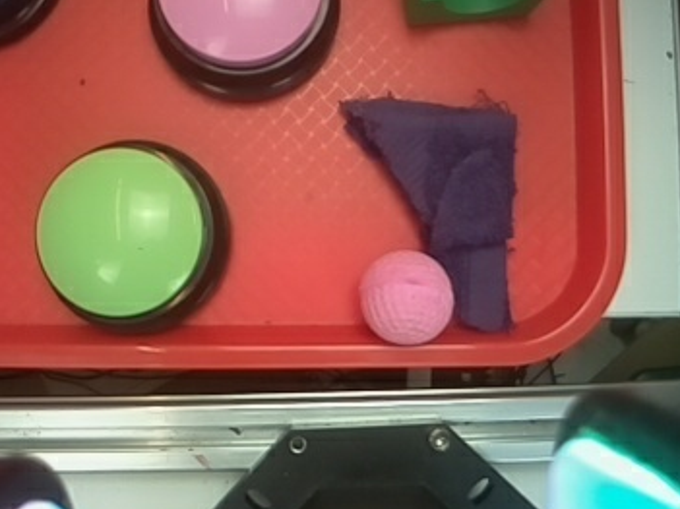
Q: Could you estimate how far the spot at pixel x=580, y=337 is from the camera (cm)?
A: roughly 29.0cm
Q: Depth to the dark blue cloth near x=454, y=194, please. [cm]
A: roughly 28.6cm
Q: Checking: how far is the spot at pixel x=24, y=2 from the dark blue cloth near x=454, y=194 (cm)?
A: roughly 21.3cm
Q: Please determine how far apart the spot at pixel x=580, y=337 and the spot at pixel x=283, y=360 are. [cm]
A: roughly 13.4cm
